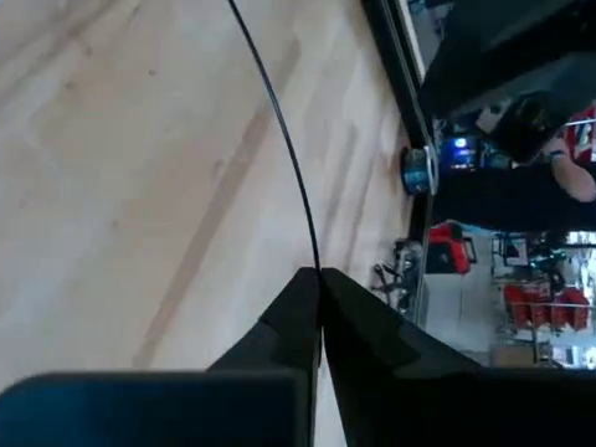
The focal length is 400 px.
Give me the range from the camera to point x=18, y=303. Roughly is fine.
125 mm

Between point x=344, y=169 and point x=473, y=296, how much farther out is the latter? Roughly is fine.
2550 mm

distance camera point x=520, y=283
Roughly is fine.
2787 mm

